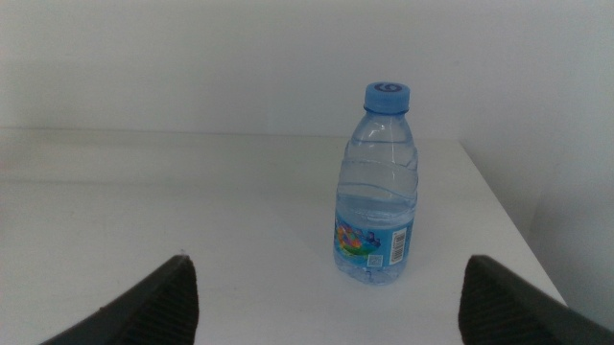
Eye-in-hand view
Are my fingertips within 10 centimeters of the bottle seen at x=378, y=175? no
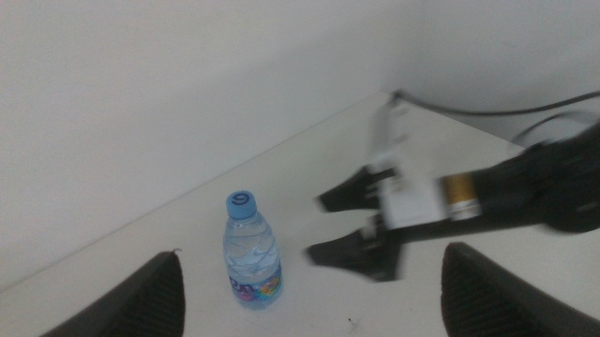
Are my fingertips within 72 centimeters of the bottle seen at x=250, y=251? yes
